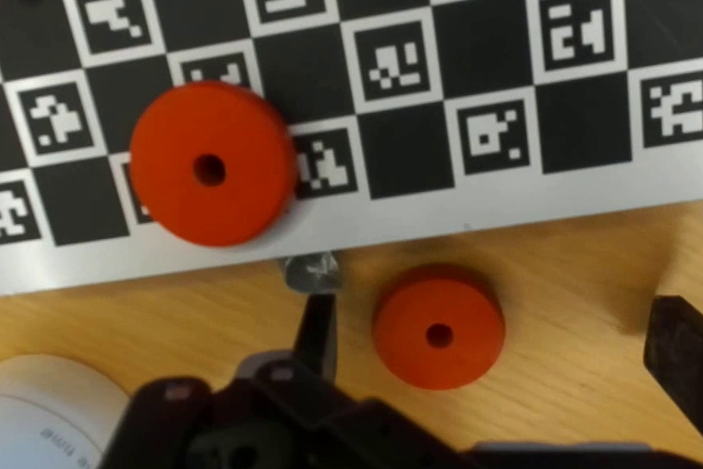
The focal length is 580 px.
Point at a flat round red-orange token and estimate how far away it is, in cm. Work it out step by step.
Location: (422, 334)
Edges: (371, 326), (505, 326)
Size in pixels = 505 - 371 = 134 px
Physical size ≈ 3.6 cm
Distance from the camera = focal length · physical size / size in pixels = 580 · 3.6 / 134 = 15.6 cm
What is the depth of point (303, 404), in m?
0.105
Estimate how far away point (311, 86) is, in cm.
13.0
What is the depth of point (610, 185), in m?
0.132
